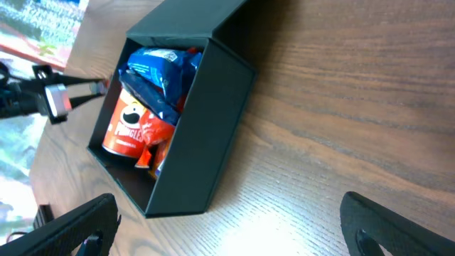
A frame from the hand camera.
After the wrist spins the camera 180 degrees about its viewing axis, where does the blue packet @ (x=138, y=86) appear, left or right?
Right.

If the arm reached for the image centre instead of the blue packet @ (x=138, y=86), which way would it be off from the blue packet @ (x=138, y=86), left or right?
Right.

